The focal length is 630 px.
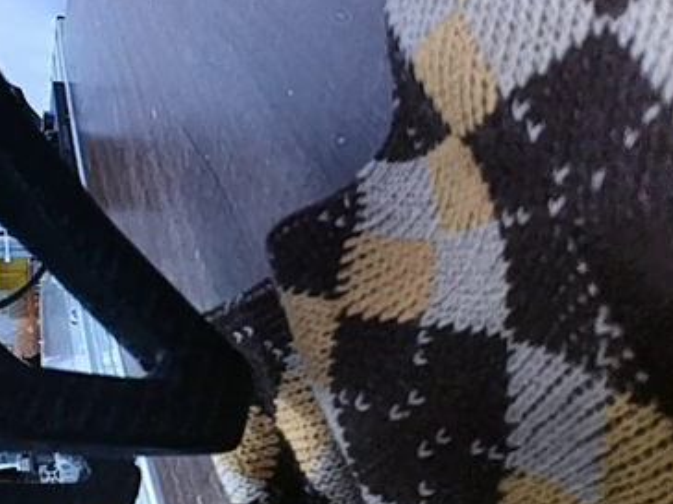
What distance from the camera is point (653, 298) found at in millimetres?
52

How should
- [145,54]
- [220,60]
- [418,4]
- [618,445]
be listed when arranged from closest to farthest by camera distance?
1. [618,445]
2. [418,4]
3. [220,60]
4. [145,54]

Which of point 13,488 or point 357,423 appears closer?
point 357,423

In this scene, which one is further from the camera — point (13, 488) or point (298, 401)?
point (13, 488)

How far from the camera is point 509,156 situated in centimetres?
6.6

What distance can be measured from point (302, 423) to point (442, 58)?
0.186ft

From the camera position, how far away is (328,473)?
0.091 metres

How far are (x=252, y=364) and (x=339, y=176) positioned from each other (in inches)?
1.41

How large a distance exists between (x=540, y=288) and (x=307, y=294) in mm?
37

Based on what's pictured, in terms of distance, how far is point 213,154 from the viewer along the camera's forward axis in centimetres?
16.5

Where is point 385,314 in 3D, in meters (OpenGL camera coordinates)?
(0.006, -0.008, -0.080)

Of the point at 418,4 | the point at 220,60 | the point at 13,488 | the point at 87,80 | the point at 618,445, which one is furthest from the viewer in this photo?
the point at 87,80

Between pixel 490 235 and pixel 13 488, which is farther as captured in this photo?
pixel 13 488

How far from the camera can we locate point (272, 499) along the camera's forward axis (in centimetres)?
9.7

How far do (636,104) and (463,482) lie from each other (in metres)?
0.045

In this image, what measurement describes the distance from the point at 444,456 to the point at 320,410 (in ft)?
0.079

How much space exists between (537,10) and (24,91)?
680mm

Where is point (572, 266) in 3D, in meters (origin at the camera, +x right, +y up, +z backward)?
(0.023, -0.002, -0.059)

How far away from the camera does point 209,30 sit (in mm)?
165

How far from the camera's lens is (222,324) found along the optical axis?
11.3cm

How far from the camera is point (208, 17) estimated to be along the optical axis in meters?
0.167

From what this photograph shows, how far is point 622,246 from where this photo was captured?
2.13 inches

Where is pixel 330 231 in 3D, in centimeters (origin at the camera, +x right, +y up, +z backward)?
(-0.1, 0.3, -9.0)
